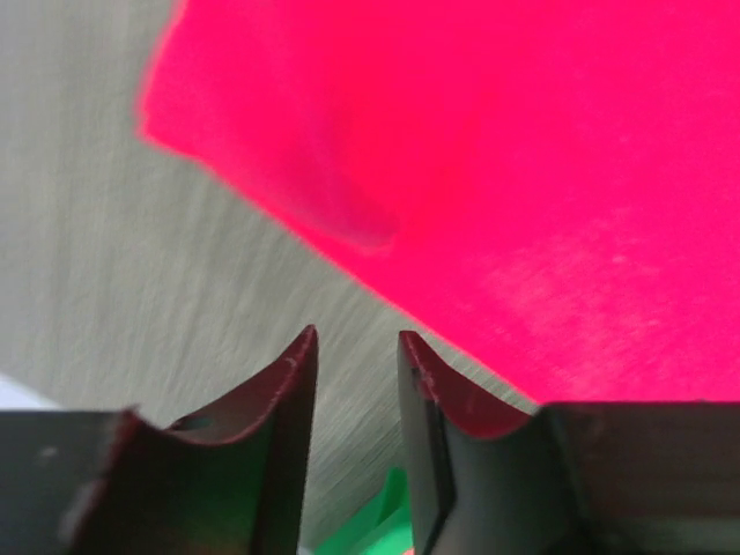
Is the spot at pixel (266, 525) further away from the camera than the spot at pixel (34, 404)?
No
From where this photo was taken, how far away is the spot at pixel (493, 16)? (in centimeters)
13.5 cm
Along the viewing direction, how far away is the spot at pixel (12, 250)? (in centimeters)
25.5 cm
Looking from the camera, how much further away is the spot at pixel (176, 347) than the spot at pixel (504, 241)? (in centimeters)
8.8 cm
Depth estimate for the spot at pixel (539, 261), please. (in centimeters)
17.3 cm
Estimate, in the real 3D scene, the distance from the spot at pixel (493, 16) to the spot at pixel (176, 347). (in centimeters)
22.7 cm
